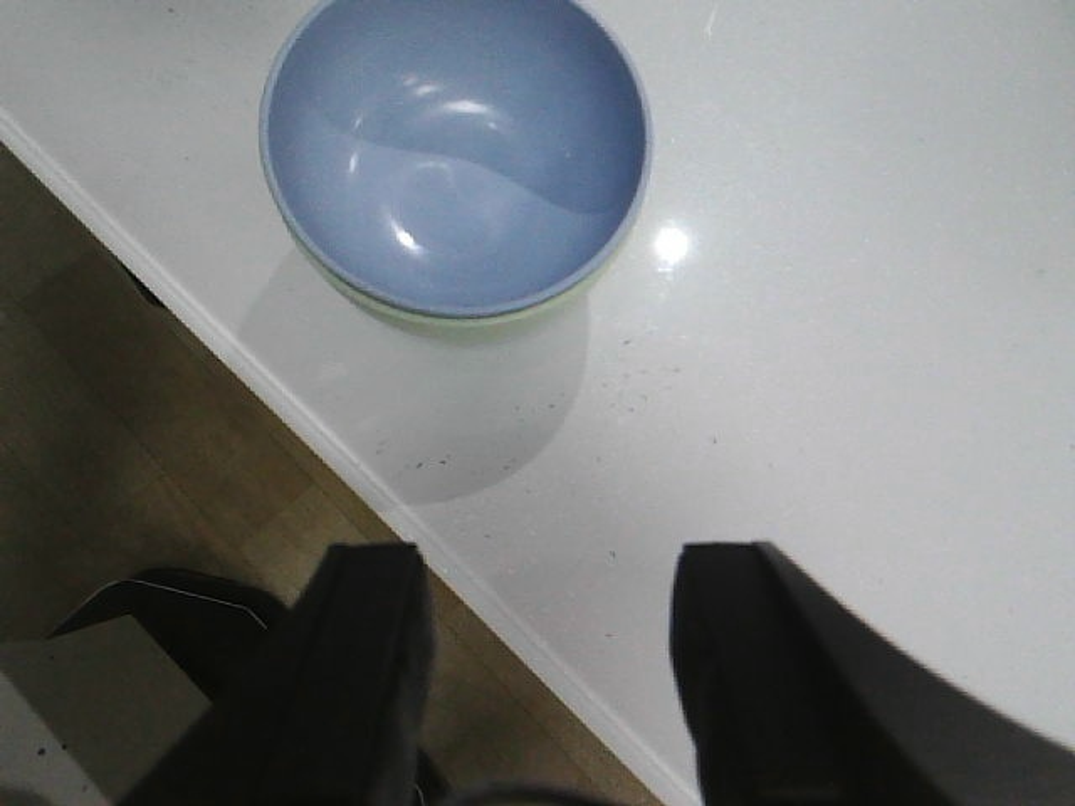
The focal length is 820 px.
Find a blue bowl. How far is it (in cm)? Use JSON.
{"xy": [457, 143], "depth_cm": 34.9}
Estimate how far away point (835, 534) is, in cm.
31.9
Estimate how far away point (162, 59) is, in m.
0.384
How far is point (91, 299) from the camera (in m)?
1.144
